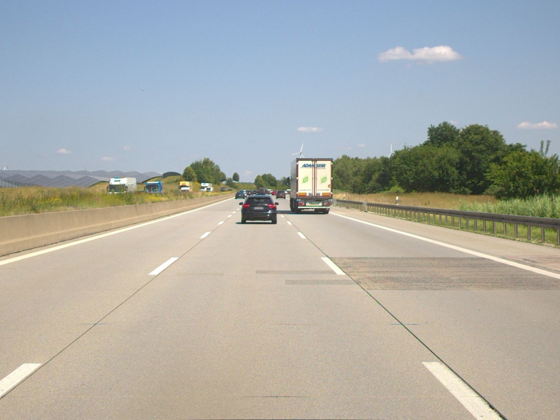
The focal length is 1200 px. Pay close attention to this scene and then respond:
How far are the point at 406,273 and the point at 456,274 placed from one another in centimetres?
95

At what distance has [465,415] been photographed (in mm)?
8254

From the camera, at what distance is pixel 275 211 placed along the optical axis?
5737 cm

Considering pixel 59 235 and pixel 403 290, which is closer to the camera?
pixel 403 290

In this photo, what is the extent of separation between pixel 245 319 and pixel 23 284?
21.2 ft

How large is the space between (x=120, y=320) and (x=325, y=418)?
652cm

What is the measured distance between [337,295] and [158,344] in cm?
612

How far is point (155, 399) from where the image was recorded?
8.81m

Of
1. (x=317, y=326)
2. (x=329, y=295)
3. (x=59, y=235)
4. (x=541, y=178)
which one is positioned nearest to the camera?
(x=317, y=326)

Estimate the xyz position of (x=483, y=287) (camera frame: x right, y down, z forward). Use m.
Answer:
(3.31, 1.26, 19.55)

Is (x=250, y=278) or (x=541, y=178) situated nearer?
(x=250, y=278)

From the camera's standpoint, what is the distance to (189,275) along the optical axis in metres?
21.8

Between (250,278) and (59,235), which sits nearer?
(250,278)

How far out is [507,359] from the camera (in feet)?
36.6

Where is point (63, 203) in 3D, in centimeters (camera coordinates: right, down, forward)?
(-714, -22, 3954)

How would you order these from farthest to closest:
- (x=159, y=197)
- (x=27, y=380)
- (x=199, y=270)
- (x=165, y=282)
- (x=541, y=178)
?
(x=541, y=178) > (x=159, y=197) > (x=199, y=270) > (x=165, y=282) > (x=27, y=380)

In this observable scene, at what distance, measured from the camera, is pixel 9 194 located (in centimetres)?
3253

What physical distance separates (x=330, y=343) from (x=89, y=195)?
3254cm

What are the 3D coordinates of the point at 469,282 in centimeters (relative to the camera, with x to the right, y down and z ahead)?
(321, 122, 2038)

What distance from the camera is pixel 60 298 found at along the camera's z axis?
17048mm

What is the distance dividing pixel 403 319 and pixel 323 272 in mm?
8366

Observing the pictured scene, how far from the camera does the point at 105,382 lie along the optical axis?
972 centimetres

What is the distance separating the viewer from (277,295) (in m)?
17.7
